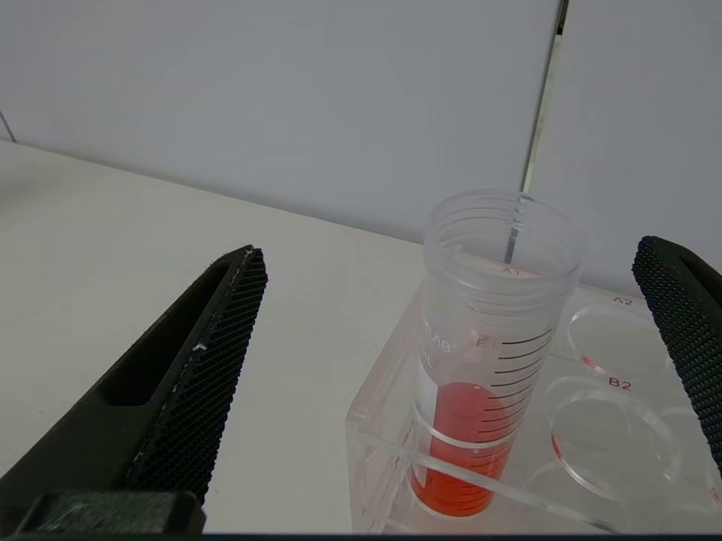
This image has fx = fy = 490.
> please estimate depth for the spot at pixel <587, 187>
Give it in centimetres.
24.0
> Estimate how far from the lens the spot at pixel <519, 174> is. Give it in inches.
10.0
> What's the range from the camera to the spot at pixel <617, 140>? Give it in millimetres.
220
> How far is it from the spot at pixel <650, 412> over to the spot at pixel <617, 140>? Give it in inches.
4.9
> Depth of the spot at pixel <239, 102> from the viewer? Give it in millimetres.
303
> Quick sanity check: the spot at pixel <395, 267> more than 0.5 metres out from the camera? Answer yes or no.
no
